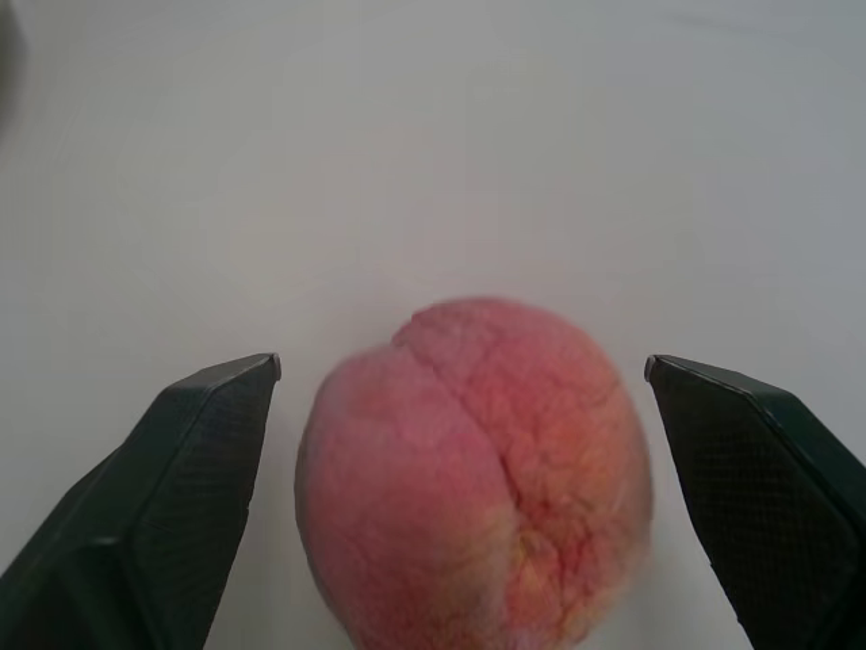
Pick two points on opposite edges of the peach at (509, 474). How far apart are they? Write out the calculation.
True span: about 5.6 cm
Edge pixels: (297, 474), (648, 474)
Span in pixels = 648 - 297 = 351 px
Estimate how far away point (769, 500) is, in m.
0.066
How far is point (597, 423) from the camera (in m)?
0.082
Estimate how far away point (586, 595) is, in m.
0.076
